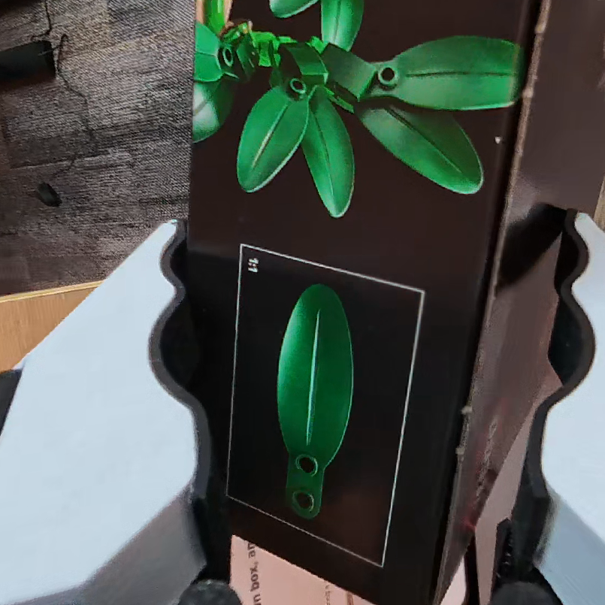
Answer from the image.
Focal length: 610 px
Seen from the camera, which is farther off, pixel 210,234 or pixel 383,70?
Pixel 210,234
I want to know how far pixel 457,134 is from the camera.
About 86 millimetres
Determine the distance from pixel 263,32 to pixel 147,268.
About 47 millimetres
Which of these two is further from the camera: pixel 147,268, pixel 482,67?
Pixel 147,268
